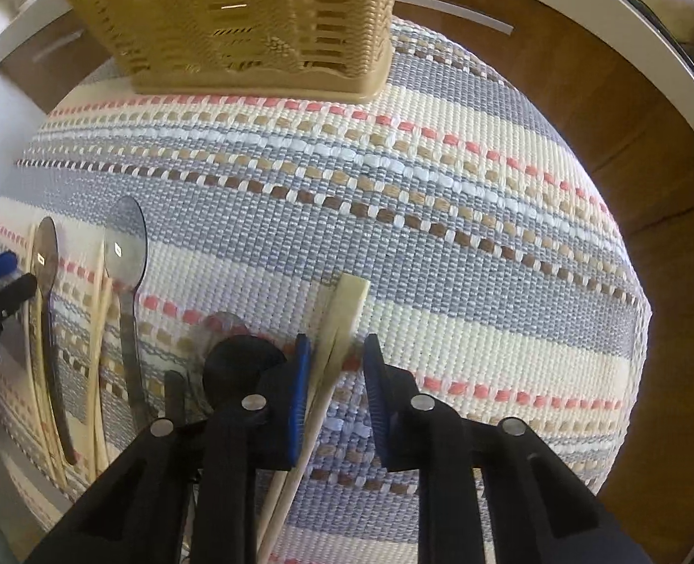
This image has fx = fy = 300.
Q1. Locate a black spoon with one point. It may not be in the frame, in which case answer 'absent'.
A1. <240, 361>

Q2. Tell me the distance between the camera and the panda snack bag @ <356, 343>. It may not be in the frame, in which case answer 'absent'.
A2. absent

